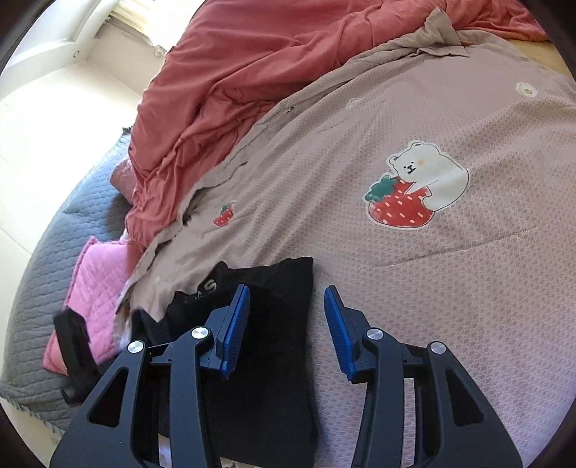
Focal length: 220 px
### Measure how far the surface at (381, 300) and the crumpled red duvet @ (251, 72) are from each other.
0.470 m.

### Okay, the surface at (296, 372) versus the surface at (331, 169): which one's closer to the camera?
The surface at (296, 372).

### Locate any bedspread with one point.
(432, 270)

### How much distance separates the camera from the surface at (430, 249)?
0.130 m.

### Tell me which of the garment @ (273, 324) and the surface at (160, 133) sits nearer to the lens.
The garment @ (273, 324).

